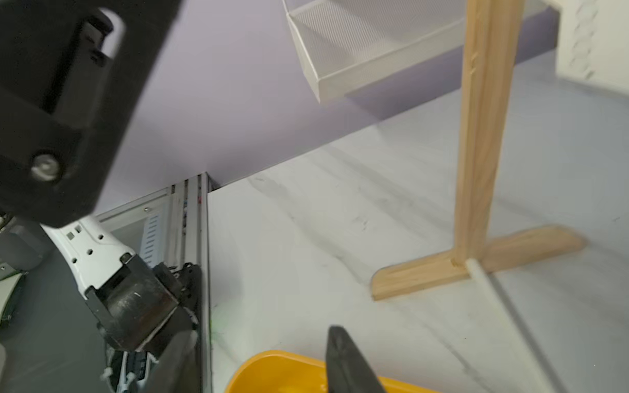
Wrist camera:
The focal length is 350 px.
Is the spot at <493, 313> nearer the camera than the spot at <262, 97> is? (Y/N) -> Y.
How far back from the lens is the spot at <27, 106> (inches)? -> I'd estimate 3.1 inches.
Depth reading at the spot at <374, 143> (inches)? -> Roughly 24.4 inches.
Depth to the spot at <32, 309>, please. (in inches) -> Depth: 22.3 inches.
